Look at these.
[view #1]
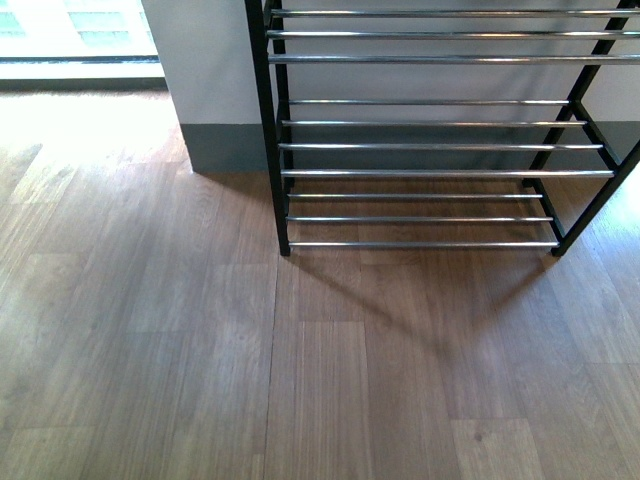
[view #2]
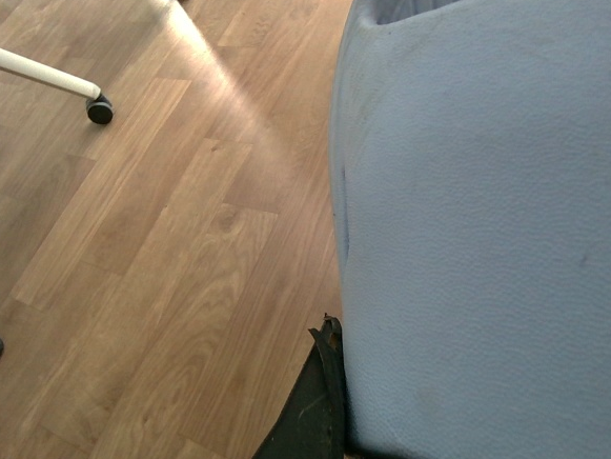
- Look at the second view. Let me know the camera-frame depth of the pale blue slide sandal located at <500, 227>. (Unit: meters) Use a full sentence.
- The picture puts the pale blue slide sandal located at <500, 227> at a depth of 0.061 metres.
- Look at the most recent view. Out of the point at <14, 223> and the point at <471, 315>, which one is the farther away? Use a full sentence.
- Of the two, the point at <14, 223> and the point at <471, 315>, the farther is the point at <14, 223>.
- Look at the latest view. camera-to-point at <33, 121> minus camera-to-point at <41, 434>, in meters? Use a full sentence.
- From the camera, the point at <33, 121> is more distant than the point at <41, 434> by 0.408 metres.
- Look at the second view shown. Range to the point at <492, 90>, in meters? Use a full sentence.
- The camera's distance to the point at <492, 90> comes out to 0.065 metres.
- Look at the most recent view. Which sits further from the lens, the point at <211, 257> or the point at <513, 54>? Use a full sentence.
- Out of the point at <513, 54> and the point at <211, 257>, the one further from the camera is the point at <211, 257>.
